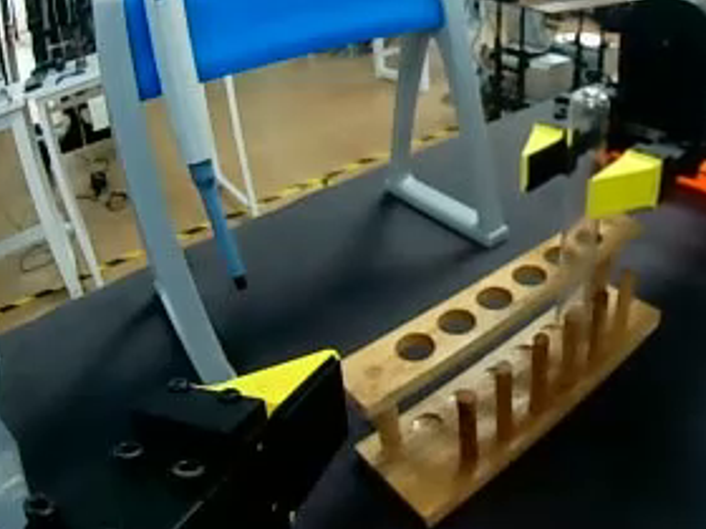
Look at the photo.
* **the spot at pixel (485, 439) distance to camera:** 304 mm
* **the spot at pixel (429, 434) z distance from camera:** 321 mm
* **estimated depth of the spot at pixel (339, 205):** 599 mm
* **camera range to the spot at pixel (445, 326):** 303 mm
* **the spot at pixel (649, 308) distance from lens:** 366 mm
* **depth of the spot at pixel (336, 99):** 3335 mm
